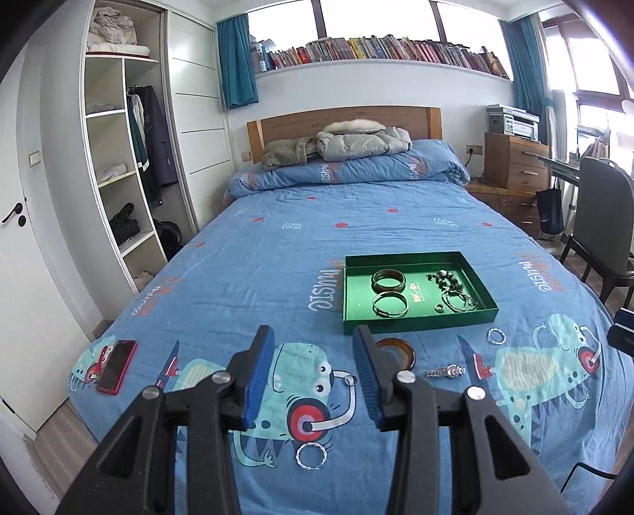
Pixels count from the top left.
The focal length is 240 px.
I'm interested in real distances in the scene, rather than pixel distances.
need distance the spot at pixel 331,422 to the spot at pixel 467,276 around 43.5 cm
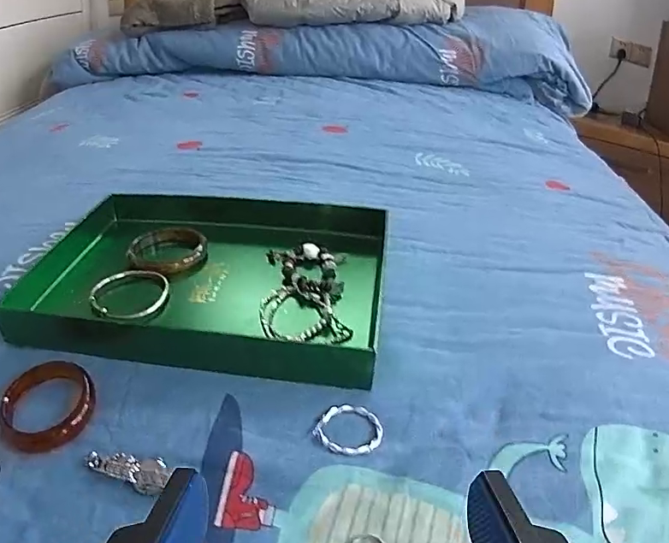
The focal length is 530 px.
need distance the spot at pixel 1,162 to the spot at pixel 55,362 around 65.0 cm
